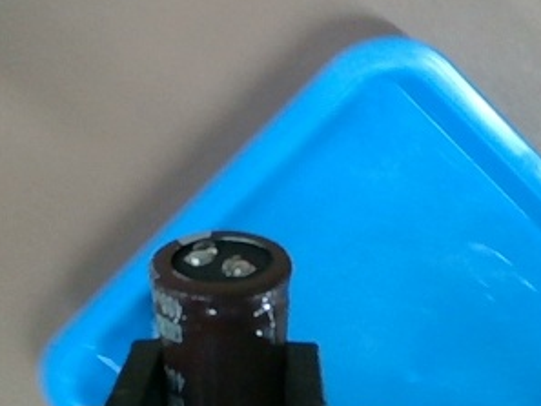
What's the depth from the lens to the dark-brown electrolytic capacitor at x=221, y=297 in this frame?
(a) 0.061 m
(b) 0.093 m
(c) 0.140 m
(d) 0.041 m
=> (c)
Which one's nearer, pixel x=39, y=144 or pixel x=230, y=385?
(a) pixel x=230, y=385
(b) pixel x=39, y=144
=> (a)
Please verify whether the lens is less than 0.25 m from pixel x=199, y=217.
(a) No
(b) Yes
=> (a)
